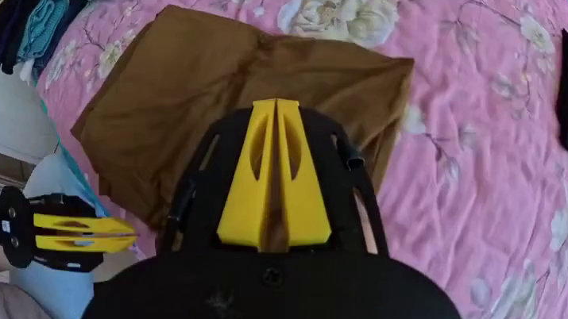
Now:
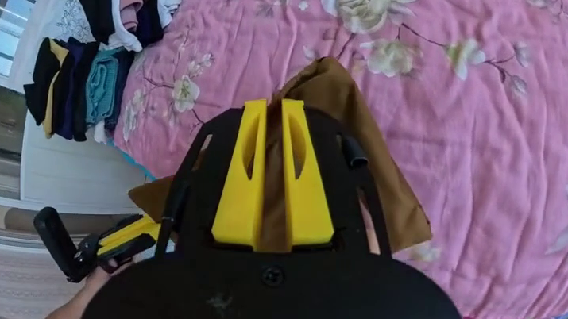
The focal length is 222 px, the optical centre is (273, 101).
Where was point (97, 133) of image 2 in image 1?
[24, 71]
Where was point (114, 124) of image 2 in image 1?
[42, 68]
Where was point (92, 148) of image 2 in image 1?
[16, 85]
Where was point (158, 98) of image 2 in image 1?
[87, 55]
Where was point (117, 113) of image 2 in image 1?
[49, 56]
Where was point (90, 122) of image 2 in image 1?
[20, 57]
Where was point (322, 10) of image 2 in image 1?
[275, 23]
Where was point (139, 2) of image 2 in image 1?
out of view
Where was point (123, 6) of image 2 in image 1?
out of view
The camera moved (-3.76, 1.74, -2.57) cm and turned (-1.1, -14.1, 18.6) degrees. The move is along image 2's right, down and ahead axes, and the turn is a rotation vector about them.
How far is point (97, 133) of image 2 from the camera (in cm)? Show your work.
Same point in image 1: (24, 71)
Lens distortion: too large to triangulate
Estimated depth ≈ 61.3 cm
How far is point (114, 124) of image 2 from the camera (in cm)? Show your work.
Same point in image 1: (42, 68)
Lens distortion: too large to triangulate
Estimated depth ≈ 63.3 cm
